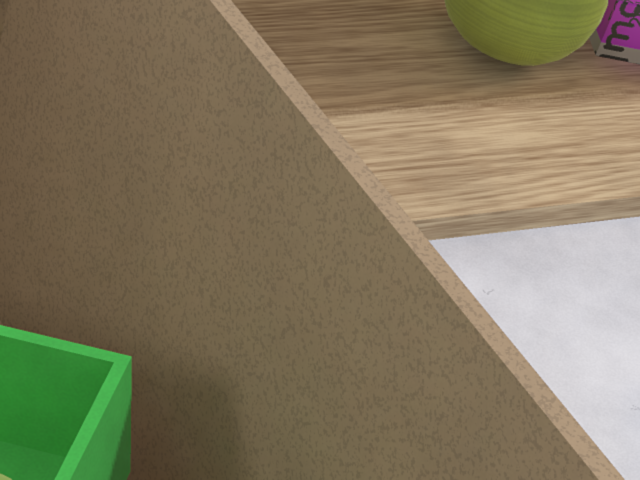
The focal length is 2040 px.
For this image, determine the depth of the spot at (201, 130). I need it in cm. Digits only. 54.6
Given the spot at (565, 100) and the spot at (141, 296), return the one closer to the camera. spot at (141, 296)
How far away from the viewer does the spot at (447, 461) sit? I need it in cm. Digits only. 46.8
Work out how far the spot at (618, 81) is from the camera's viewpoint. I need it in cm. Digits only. 90.1
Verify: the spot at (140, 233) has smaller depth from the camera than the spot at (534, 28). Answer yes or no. yes
